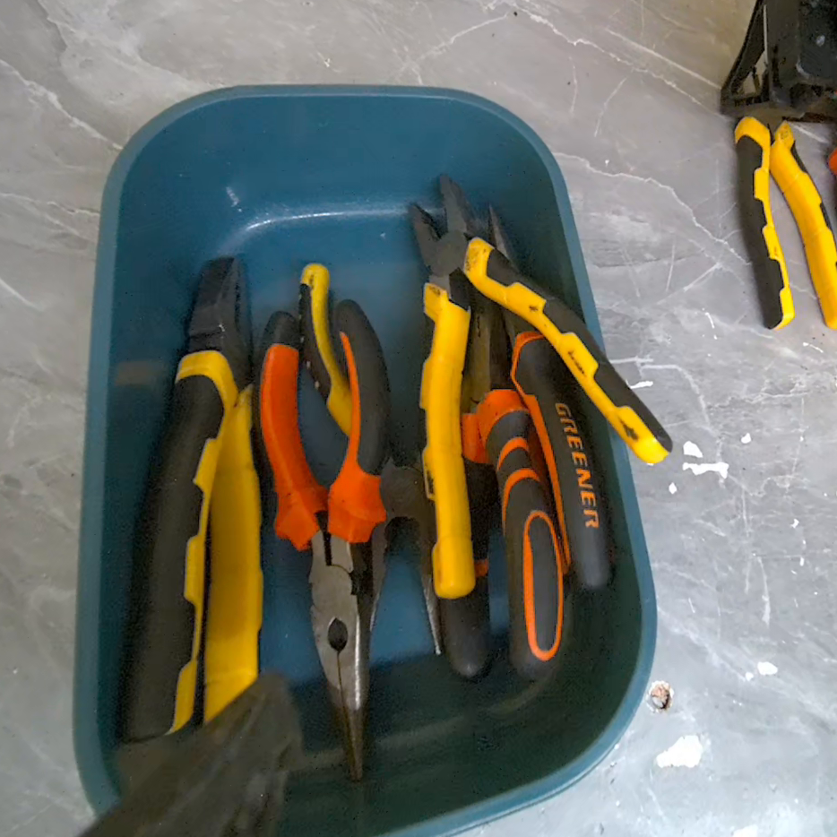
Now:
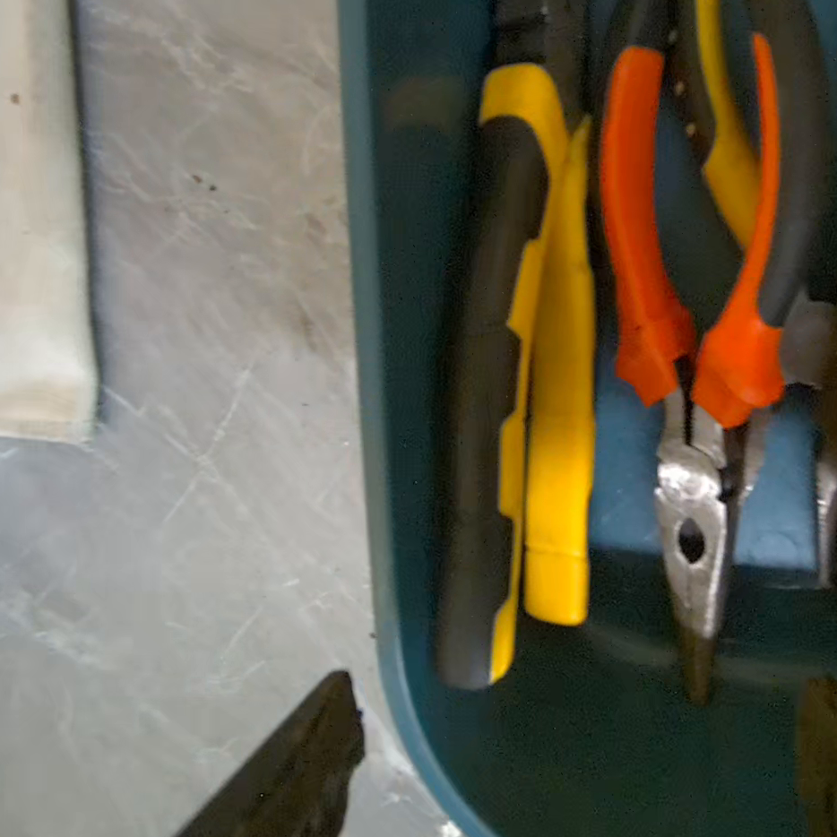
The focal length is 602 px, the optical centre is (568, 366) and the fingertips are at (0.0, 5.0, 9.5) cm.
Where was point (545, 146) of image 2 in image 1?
[221, 391]
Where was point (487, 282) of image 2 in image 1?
[180, 458]
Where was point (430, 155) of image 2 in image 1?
[143, 391]
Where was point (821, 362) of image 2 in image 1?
[409, 501]
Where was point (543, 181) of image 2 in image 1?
[220, 409]
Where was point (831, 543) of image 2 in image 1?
[436, 627]
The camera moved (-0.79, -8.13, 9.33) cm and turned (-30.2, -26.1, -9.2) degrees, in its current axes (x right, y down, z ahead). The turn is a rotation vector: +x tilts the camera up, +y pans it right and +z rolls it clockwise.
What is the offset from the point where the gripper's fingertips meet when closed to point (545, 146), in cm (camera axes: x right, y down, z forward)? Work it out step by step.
Same point in image 1: (221, 391)
Lens distortion: small, but non-square pixels can throw off triangulation
Depth by eye ≈ 12.7 cm
Right of the camera ≈ -0.5 cm
Down from the camera ≈ -4.3 cm
Offset = (right, down, depth) - fingertips = (-0.5, -4.3, 12.7) - (0.0, 5.0, 9.5) = (-0.5, -9.3, 3.2) cm
Between the fingers? no
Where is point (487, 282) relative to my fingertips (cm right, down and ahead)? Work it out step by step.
Same point in image 1: (180, 458)
Lens distortion: small
Without the rotation = (180, 458) rotated by (30.2, 26.1, 9.2) degrees = (502, 97)
Disparity in y = 97 - 282 = -185 px
Pixels from centre = 97 - 366 = -269 px
Depth = (focal length × move down - pixels from centre × move ahead) / disparity = (602 × (-8.13) - (-269) × 9.33) / (-185) = (-4894.26 - (-2509.77)) / (-185) = -2384.49 / (-185) = 12.9 cm
Right of the camera = (x - centre x) × depth / focal length = (487 - 568) × 12.9 / 602 = -1.7 cm
Down from the camera = (y - centre y) × depth / focal length = (282 - 366) × 12.9 / 602 = -1.8 cm
Offset = (right, down, depth) - fingertips = (-1.7, -1.8, 12.9) - (0.0, 5.0, 9.5) = (-1.7, -6.8, 3.4) cm
Between the fingers? no
